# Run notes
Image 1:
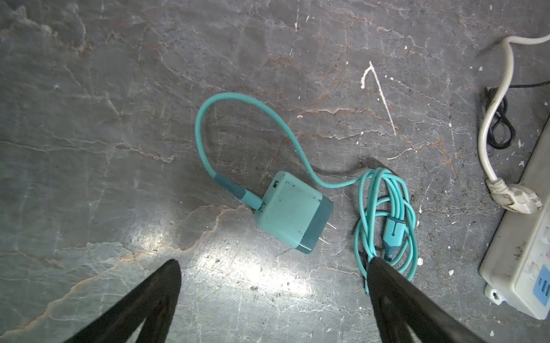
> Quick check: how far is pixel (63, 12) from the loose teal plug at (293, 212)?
7.3 inches
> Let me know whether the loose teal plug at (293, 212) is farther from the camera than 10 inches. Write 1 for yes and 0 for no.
0
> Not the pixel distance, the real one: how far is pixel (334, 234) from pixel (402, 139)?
4.4 inches
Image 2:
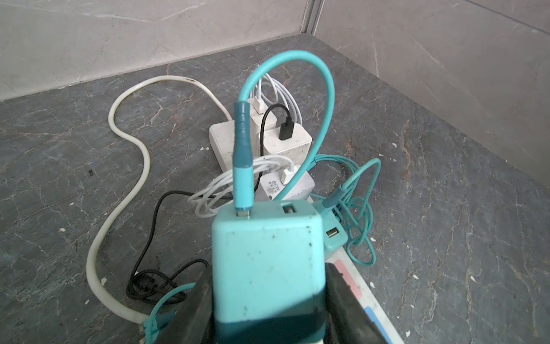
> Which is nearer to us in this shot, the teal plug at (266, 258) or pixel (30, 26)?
The teal plug at (266, 258)
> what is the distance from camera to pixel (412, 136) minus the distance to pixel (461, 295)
6.3 inches
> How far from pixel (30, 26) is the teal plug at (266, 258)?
17.4 inches
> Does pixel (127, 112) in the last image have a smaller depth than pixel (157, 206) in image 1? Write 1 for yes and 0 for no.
0
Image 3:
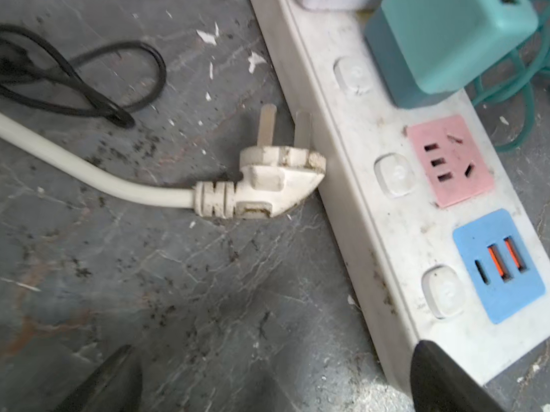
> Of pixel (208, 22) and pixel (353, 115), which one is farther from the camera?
Pixel (208, 22)
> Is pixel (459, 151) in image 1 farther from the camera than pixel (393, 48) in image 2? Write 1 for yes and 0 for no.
0
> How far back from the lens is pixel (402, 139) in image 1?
7.6 inches
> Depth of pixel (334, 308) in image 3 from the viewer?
5.6 inches
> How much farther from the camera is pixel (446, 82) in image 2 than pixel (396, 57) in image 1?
11.8 inches
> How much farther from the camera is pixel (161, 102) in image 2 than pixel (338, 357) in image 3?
8.3 inches
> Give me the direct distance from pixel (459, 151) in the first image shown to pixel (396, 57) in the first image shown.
5.0 inches
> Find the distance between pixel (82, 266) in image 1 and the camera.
4.8 inches
